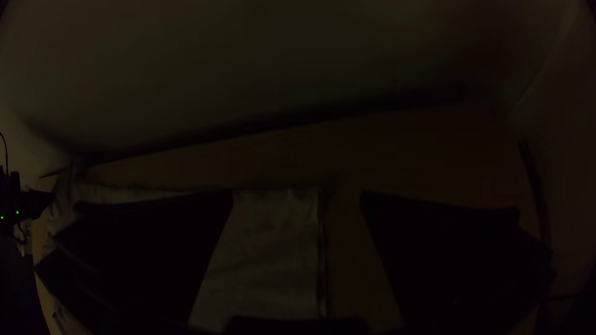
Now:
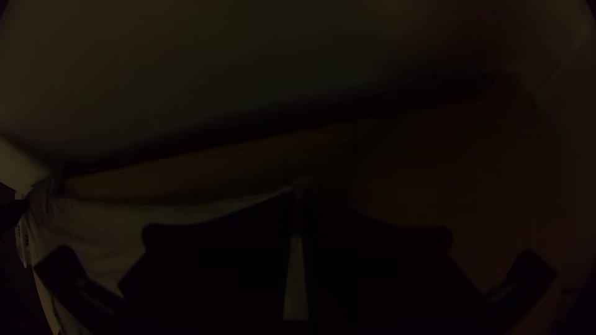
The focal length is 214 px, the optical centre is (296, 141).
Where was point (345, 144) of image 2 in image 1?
[318, 136]
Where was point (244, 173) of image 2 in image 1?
[247, 155]
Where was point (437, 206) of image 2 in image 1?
[388, 182]
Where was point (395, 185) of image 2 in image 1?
[354, 165]
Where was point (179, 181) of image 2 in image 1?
[198, 161]
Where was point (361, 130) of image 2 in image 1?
[330, 127]
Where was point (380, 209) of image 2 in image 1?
[342, 180]
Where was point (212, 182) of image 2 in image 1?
[223, 161]
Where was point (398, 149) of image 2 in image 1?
[357, 140]
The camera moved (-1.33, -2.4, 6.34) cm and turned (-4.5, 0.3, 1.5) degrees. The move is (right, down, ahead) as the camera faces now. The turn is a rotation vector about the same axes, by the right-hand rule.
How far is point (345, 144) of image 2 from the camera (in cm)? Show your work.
Match in image 1: (318, 136)
Lens distortion: small
With the camera's turn undone = (318, 136) rotated by (4.5, -0.3, -1.5) degrees = (317, 119)
Parallax in x = 317 - 345 = -28 px
Pixels from centre = 317 - 296 = 21 px
Depth = (focal length · move right - pixels from centre · move ahead) / parallax = (214 · (-1.33) - 21 · 6.34) / (-28) = (-284.62 - 133.14) / (-28) = -417.76 / (-28) = 14.9 cm
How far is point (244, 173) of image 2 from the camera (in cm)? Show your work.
Match in image 1: (247, 155)
Lens distortion: small
With the camera's turn undone = (247, 155) rotated by (4.5, -0.3, -1.5) degrees = (246, 139)
Parallax in y = 139 - 173 = -34 px
Pixels from centre = 139 - 141 = -2 px
Depth = (focal length · move down - pixels from centre · move ahead) / parallax = (214 · (-2.4) - (-2) · 6.34) / (-34) = (-513.6 - (-12.68)) / (-34) = -500.92 / (-34) = 14.7 cm
